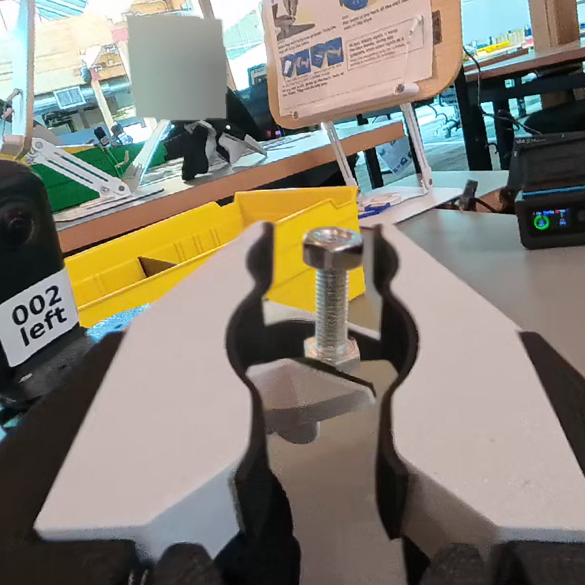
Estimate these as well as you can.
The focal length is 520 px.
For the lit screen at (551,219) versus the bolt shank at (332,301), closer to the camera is the bolt shank.
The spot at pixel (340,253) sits 14.2 cm from the camera.
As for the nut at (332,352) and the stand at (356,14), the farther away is the stand.
